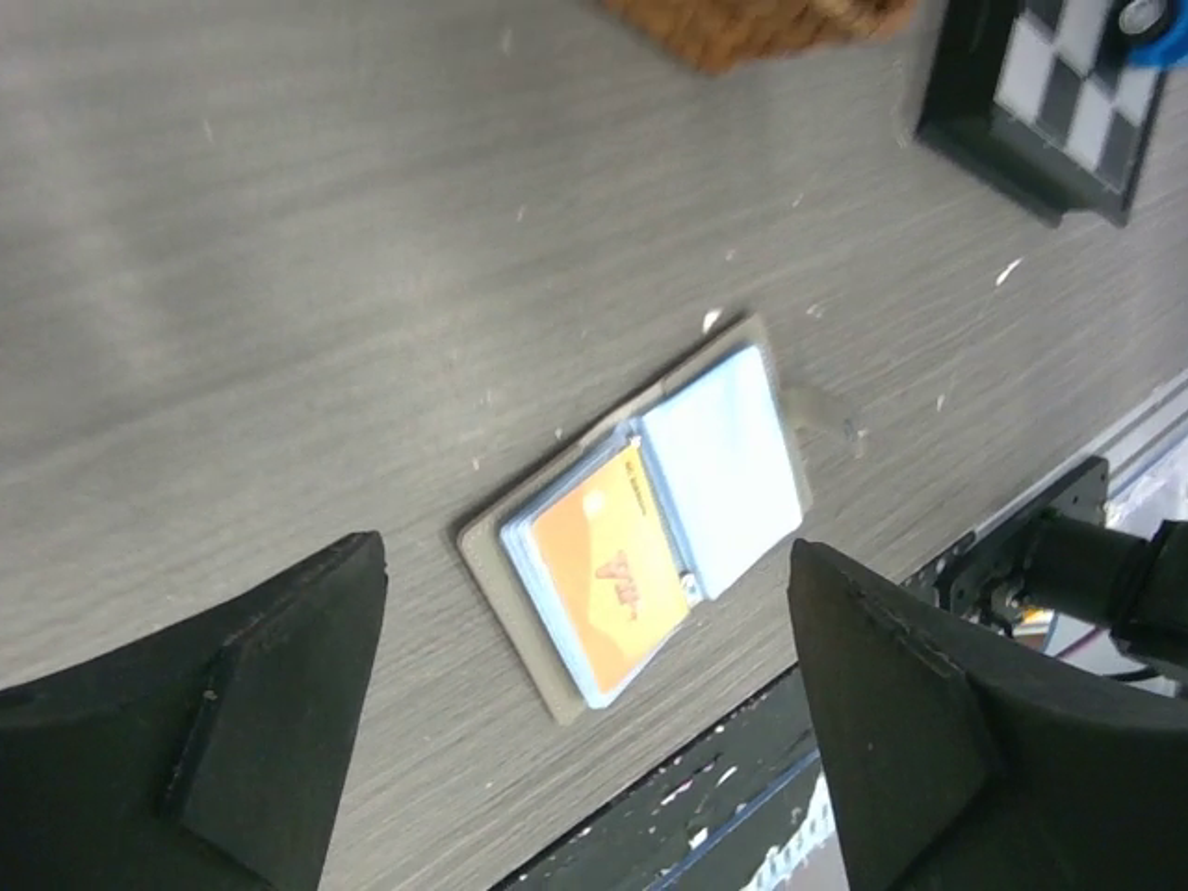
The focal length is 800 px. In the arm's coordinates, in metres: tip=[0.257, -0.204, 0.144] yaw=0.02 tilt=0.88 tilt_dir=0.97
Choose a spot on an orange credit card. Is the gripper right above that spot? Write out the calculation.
Orange credit card: at (600, 537)
Where the gripper would land: (351, 440)
Error right in the image ~ 0.088 m
Error up in the image ~ -0.044 m
Image right, in the arm's axes = (cos(yaw), sin(yaw)) = (cos(0.02), sin(0.02)) = (1.000, 0.020)
Image up, in the arm's axes = (-sin(yaw), cos(yaw)) = (-0.020, 1.000)
Move = error right * image right + error up * image up = 0.088 * (1.000, 0.020) + (-0.044) * (-0.020, 1.000) = (0.089, -0.042) m
Target = tip + move = (0.257, -0.204) + (0.089, -0.042) = (0.346, -0.246) m
Distance to move = sqrt(0.089**2 + (-0.042)**2) = 0.098 m
Lined up (within 0.02 m)? 0.098 >= 0.02, so no
